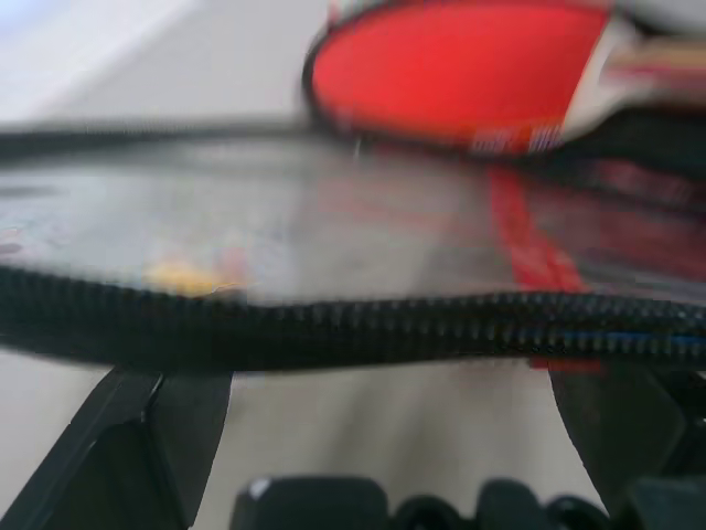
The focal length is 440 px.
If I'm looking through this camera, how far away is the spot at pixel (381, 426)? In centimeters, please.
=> 12.4 cm
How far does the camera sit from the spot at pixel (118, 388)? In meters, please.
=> 0.066 m
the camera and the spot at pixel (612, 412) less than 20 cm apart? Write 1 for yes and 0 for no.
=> 1
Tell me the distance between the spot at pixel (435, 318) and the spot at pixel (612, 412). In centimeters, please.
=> 3.6 cm
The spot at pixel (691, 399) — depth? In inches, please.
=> 2.5 in
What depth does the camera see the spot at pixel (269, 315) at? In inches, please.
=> 3.0 in
